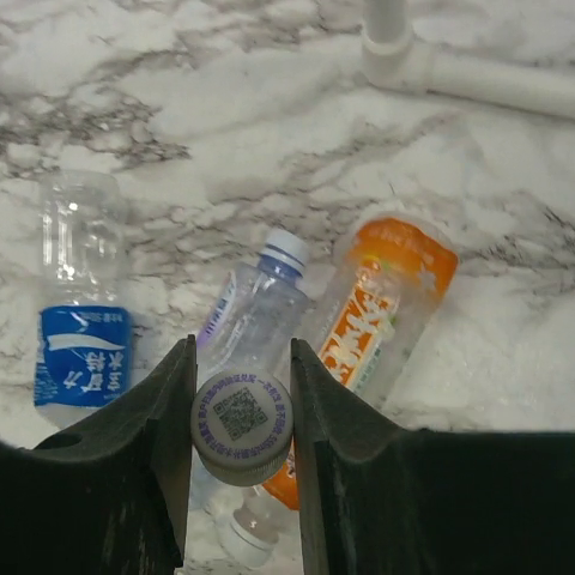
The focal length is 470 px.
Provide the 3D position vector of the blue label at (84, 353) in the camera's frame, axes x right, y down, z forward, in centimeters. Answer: (-12.0, 4.1, 30.7)
